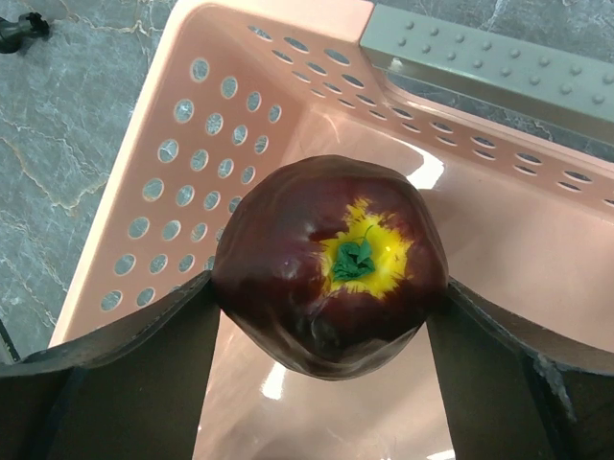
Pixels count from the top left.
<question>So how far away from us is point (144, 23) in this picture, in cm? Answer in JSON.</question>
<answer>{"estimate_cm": 25.0}</answer>
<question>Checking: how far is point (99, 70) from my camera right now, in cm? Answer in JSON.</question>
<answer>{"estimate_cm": 26.5}</answer>
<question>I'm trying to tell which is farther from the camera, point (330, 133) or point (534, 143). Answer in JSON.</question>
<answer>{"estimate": "point (330, 133)"}</answer>
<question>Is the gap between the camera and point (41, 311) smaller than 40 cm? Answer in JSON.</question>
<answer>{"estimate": true}</answer>
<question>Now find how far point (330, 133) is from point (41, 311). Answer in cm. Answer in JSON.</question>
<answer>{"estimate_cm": 22.9}</answer>
